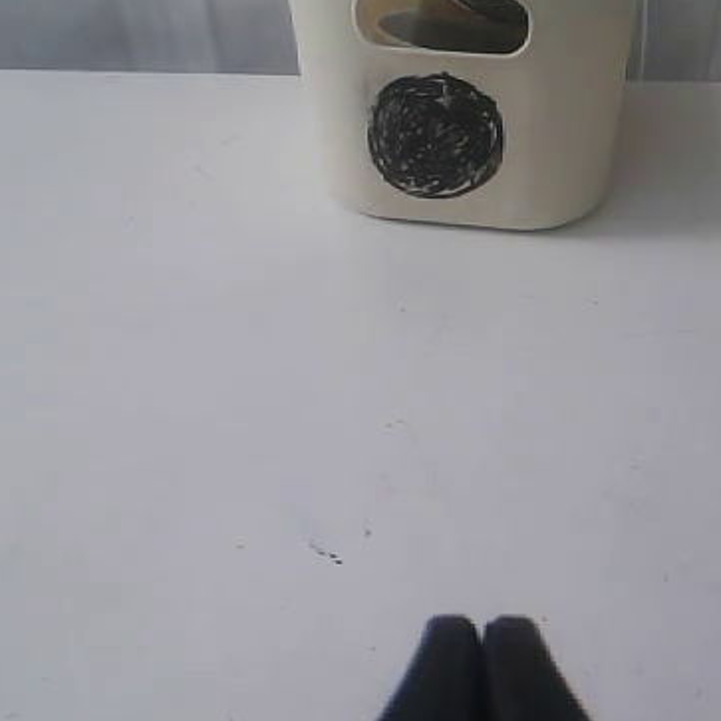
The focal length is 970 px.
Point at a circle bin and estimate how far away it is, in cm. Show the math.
Pixel: (467, 108)
Opposite edges: (314, 112), (618, 112)
Span in the image = 618 − 314 = 304 px
Physical span ≈ 14.8 cm
Depth = focal length × physical span ÷ span in the image = 970 × 14.8 ÷ 304 = 47.2 cm
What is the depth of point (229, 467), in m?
0.36
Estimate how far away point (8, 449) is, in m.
0.37
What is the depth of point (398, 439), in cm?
37.7
